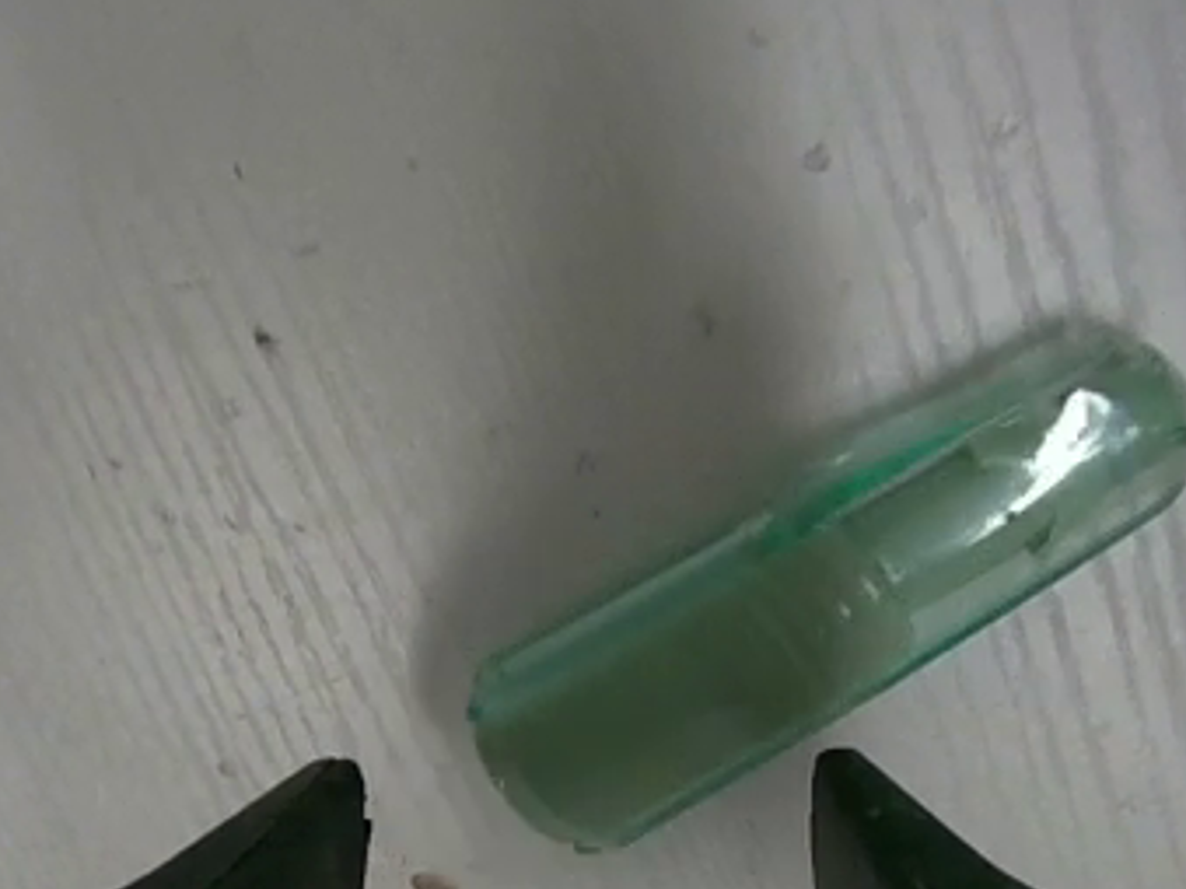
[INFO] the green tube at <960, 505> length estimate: 0.09 m.
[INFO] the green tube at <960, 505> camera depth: 0.15 m.
